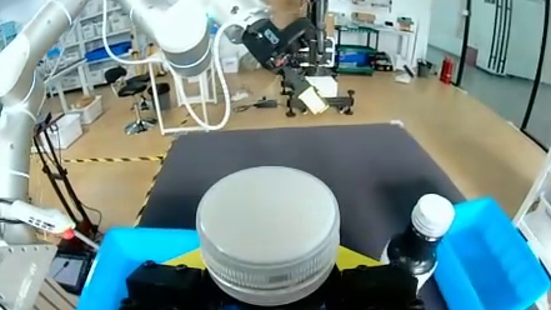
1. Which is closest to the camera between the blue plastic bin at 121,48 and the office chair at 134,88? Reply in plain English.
Going with the office chair.
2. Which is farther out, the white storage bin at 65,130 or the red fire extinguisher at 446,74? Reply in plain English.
the red fire extinguisher
